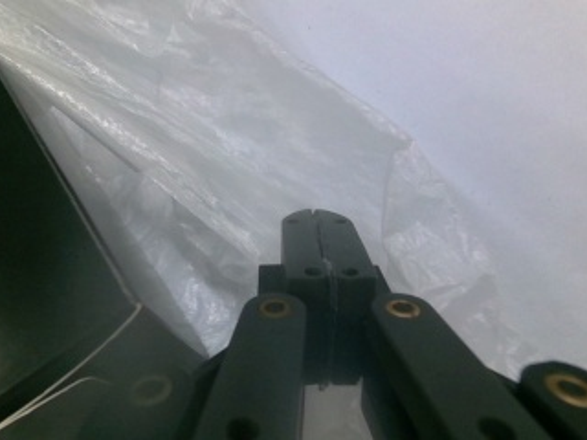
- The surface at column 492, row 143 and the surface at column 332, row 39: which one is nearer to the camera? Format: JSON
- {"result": "surface at column 492, row 143"}
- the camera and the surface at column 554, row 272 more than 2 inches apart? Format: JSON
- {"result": true}
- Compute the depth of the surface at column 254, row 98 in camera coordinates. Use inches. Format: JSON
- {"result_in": 6.8}
